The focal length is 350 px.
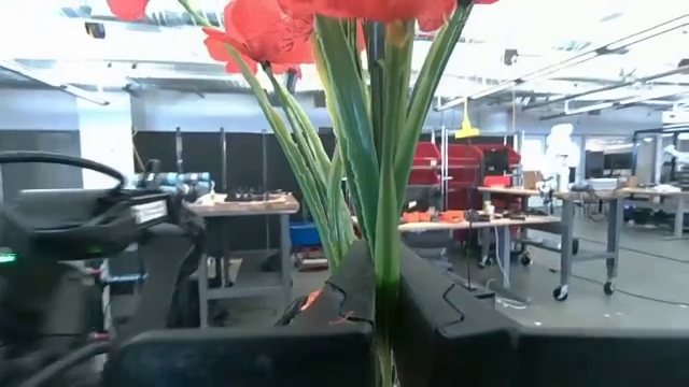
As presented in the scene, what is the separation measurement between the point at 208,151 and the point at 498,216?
2.942 m

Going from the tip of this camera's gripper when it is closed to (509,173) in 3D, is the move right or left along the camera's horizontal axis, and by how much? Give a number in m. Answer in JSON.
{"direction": "right", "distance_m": 1.613}

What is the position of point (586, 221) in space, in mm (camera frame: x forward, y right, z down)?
(4251, 2976, 332)

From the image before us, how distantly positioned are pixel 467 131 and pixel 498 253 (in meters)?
1.255

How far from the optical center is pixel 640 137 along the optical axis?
4194 mm

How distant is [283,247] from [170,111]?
2855 mm

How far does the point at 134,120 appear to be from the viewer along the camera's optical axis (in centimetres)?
427.3

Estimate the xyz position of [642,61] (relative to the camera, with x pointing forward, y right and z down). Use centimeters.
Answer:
(426.4, 368.1, -165.5)

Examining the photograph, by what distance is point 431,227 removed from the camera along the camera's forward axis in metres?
2.808

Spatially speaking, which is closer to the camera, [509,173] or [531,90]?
[509,173]

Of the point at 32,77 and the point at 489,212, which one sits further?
the point at 32,77

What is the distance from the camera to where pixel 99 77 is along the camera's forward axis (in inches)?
165.61

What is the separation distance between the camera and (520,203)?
319.0 cm

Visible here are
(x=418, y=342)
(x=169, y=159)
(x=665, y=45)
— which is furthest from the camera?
(x=665, y=45)

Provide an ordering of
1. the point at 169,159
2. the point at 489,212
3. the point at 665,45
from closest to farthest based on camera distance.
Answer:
the point at 489,212, the point at 169,159, the point at 665,45

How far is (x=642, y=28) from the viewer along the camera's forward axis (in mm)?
3698

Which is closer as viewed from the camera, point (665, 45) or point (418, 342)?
point (418, 342)

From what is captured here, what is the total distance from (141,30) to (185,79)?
0.694m

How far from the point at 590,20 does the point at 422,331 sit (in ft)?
16.170

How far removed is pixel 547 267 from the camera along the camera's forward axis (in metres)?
3.647

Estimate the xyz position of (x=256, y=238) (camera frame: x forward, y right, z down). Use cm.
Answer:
(254.3, -64.7, 31.5)

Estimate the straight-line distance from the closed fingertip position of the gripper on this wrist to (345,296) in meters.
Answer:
0.041

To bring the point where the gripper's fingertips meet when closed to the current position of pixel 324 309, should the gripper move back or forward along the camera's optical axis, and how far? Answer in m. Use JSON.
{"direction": "back", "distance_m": 0.045}

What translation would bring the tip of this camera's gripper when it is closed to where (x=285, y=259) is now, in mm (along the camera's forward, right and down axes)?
(2464, -450, 460)

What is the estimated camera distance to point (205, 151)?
3666 mm

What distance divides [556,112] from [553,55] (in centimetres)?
70.6

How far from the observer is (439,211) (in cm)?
316.3
